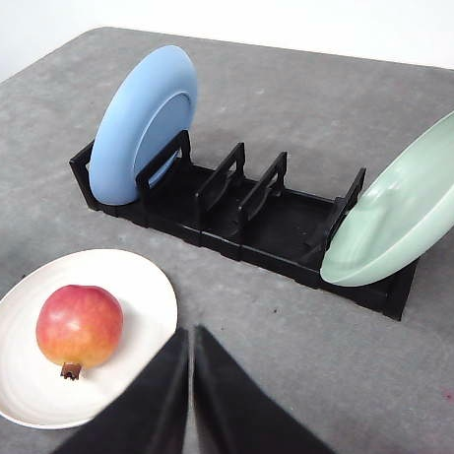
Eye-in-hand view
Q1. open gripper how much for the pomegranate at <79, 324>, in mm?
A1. 79

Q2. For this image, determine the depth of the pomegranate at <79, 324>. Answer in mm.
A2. 388

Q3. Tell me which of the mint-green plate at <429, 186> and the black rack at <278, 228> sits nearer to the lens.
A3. mint-green plate

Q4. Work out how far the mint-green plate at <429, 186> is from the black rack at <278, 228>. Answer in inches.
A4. 6.3

